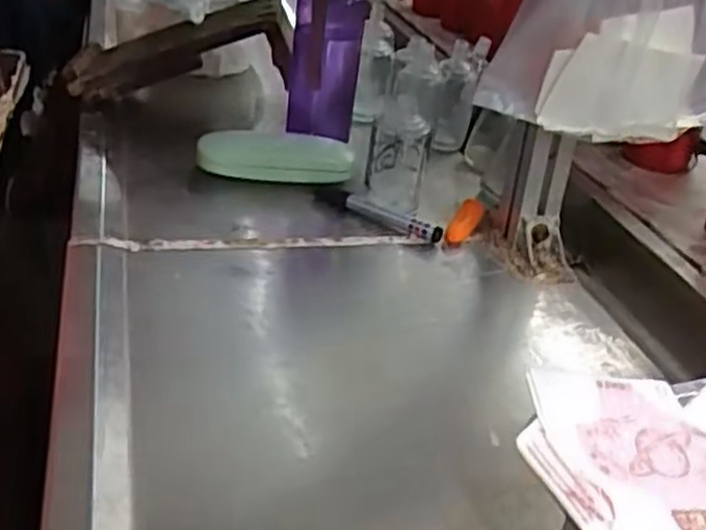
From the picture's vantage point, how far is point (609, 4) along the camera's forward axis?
0.557 metres

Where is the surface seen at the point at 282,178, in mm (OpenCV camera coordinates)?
(-70, -86, 782)

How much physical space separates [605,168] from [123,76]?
0.535m

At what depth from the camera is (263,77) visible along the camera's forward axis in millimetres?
1076

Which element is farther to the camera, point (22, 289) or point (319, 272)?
point (22, 289)

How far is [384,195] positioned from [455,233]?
78 millimetres

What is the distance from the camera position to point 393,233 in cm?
71.4

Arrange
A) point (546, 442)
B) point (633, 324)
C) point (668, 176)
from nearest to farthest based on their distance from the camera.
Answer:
point (546, 442), point (633, 324), point (668, 176)

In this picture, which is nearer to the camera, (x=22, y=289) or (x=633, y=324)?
(x=633, y=324)

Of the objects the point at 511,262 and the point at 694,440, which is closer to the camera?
the point at 694,440

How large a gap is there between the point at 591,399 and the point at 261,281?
0.310m

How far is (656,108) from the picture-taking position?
0.601 meters

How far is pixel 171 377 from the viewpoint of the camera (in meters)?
0.550

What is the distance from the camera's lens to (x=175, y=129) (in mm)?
892

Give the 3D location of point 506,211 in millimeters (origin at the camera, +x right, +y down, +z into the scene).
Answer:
(144, -50, 727)

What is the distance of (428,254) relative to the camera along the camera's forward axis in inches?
27.98

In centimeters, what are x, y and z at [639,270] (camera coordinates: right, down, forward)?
(28.0, 0.5, 75.5)

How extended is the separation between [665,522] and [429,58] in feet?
1.958

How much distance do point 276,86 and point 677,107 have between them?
2.080 ft

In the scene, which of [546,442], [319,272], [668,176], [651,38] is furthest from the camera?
[668,176]

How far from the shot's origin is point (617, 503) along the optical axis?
1.199 feet

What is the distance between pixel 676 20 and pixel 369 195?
1.030 feet

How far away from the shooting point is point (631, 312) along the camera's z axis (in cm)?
76.9
